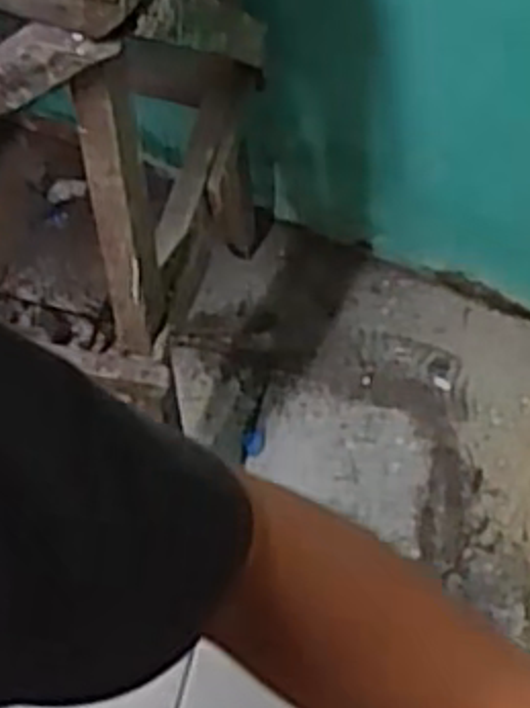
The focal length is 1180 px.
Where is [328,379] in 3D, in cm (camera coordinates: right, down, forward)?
(9.7, 3.8, 180.7)

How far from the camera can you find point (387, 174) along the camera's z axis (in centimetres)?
171.7

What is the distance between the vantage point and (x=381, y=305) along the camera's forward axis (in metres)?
1.863

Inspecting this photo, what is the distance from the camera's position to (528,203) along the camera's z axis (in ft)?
5.380

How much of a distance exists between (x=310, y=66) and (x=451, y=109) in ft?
0.659

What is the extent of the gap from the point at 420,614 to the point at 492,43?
115.4cm

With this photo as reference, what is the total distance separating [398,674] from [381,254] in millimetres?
1453

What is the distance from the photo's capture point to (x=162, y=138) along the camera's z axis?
70.88 inches

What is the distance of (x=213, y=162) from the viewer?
1.403 meters

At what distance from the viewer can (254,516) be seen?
466 mm

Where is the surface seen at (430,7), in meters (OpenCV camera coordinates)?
(0.216, -0.452, 1.516)

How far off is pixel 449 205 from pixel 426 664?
131.9cm

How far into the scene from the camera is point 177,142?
1.800 meters

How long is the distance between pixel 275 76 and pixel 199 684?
0.822 m

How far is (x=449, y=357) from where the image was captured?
184.2cm

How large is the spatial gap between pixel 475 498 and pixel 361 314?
1.117ft

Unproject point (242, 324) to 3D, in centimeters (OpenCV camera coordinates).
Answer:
(-3.5, -4.7, 183.9)

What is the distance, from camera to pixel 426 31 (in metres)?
1.535
